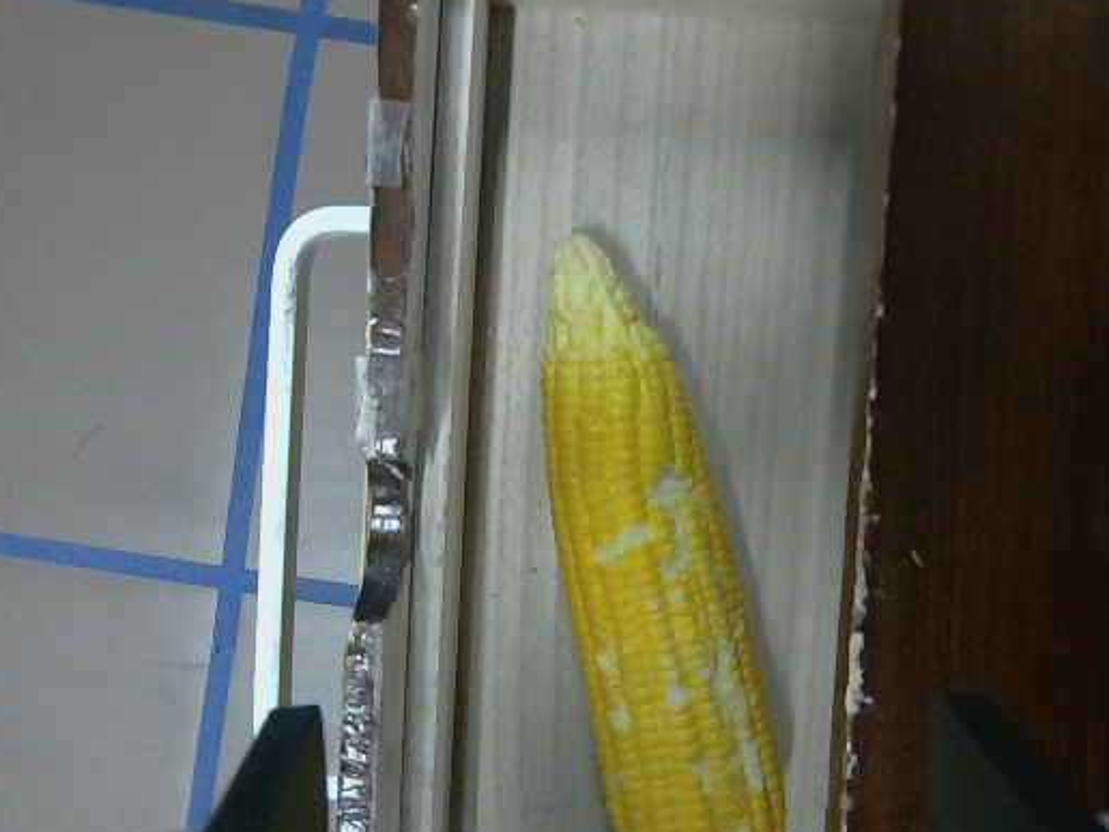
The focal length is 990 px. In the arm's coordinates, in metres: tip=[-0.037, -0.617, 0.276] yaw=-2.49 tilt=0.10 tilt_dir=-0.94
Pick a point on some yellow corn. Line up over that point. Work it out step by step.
Yellow corn: at (654, 592)
Where the gripper would land: (588, 574)
Error right in the image ≈ 0.018 m
Error up in the image ≈ -0.005 m
Image right, in the arm's axes = (cos(yaw), sin(yaw)) = (cos(-2.49), sin(-2.49)) = (-0.795, -0.606)
Image up, in the arm's axes = (-sin(yaw), cos(yaw)) = (0.606, -0.795)
Move = error right × image right + error up × image up = 0.018 × (-0.795, -0.606) + (-0.005) × (0.606, -0.795) = (-0.017, -0.007) m
New position = tip + move = (-0.037, -0.617) + (-0.017, -0.007) = (-0.054, -0.624) m
Length of the move = √((-0.017)² + (-0.007)²) = 0.018 m
Lined up to begin with (within 0.02 m)? 0.018 < 0.02, so yes
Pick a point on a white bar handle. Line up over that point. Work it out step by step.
White bar handle: at (319, 226)
Where the gripper would land: (588, 574)
Error right in the image ≈ -0.080 m
Error up in the image ≈ 0.100 m
Image right, in the arm's axes = (cos(yaw), sin(yaw)) = (cos(-2.49), sin(-2.49)) = (-0.795, -0.606)
Image up, in the arm's axes = (-sin(yaw), cos(yaw)) = (0.606, -0.795)
Move = error right × image right + error up × image up = -0.080 × (-0.795, -0.606) + 0.100 × (0.606, -0.795) = (0.124, -0.031) m
New position = tip + move = (-0.037, -0.617) + (0.124, -0.031) = (0.087, -0.648) m
Length of the move = √(0.124² + (-0.031)²) = 0.128 m
Lined up to begin with (within 0.02 m)? 0.128 ≥ 0.02, so no
